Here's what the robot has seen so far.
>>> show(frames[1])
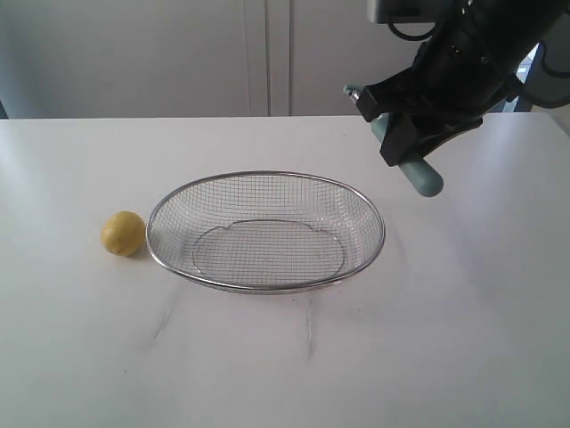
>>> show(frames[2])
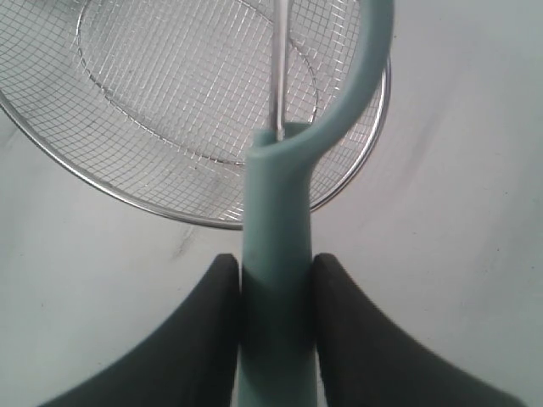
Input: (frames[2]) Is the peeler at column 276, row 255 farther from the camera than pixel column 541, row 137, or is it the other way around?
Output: pixel column 541, row 137
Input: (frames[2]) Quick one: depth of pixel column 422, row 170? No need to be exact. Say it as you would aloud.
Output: thirty-two centimetres
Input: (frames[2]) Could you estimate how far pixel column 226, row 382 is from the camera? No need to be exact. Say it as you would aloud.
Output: ten centimetres
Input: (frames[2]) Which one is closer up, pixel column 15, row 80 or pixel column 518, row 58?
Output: pixel column 518, row 58
